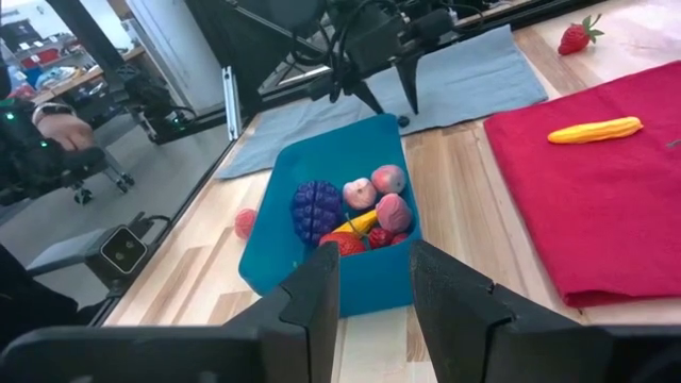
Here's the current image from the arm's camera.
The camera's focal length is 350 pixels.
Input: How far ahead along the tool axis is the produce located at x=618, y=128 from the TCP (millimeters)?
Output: 190
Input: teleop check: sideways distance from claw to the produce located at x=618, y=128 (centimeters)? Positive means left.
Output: -21.9
